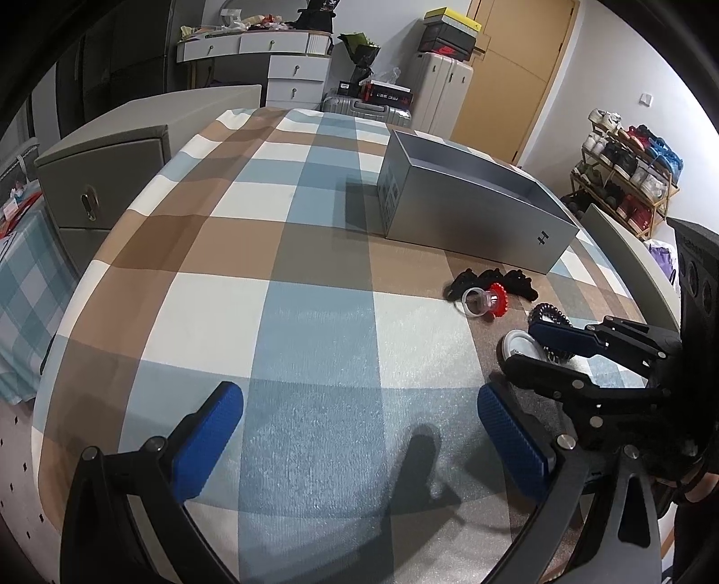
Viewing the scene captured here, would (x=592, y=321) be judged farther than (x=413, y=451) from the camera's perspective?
Yes

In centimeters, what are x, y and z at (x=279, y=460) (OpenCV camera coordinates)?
(-3.4, 6.4, 10.0)

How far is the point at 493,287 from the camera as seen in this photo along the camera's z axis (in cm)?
17.7

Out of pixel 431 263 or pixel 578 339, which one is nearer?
pixel 578 339

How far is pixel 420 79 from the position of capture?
3.892 ft

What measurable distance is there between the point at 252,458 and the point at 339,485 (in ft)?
0.125

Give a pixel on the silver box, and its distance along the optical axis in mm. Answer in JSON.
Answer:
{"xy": [472, 215], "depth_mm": 190}

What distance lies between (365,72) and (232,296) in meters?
1.940

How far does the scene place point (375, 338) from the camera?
15.0 centimetres

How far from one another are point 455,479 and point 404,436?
3.5 centimetres

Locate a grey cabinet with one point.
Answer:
(104, 180)

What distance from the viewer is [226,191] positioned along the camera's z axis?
0.213 meters

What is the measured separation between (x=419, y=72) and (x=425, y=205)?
169.4 cm

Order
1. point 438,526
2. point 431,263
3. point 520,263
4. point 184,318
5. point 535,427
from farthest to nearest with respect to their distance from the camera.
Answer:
1. point 520,263
2. point 431,263
3. point 184,318
4. point 438,526
5. point 535,427

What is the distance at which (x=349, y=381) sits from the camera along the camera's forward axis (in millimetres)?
131

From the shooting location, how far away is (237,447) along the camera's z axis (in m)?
0.099

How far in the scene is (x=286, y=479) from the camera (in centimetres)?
9.6

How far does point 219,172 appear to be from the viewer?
0.233 m

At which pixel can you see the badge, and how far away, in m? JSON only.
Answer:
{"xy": [516, 345], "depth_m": 0.164}

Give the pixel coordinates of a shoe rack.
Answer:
[629,165]

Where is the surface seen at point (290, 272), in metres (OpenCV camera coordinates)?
(-0.043, -0.021, 0.167)
